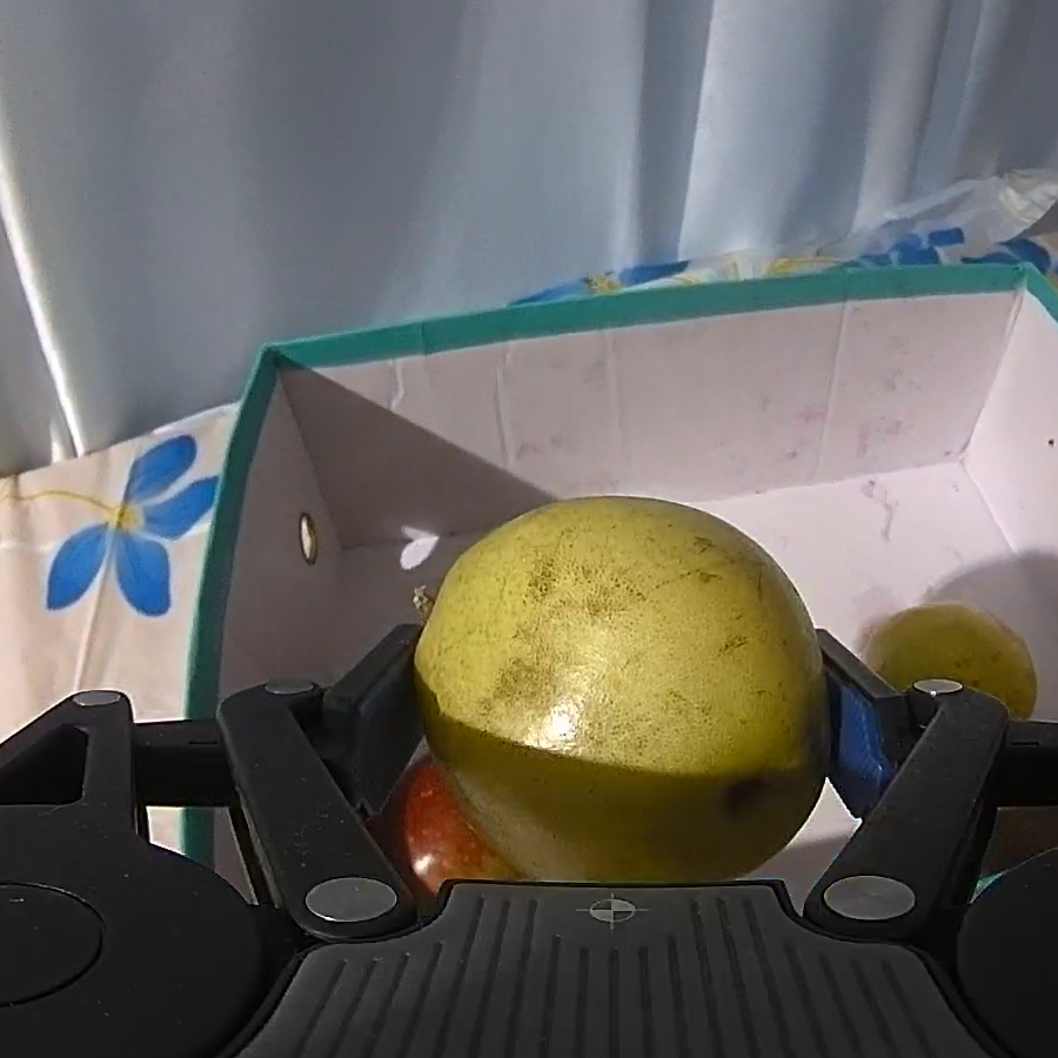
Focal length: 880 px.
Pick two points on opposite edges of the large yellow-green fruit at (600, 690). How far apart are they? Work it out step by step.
Physical size ≈ 5.4 cm
Opposite edges: (419, 695), (821, 684)
Apparent size = √((821 − 419)² + (695 − 684)²) = 402 px
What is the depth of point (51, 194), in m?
0.297
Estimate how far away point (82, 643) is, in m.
0.315
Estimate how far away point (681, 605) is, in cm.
10.8
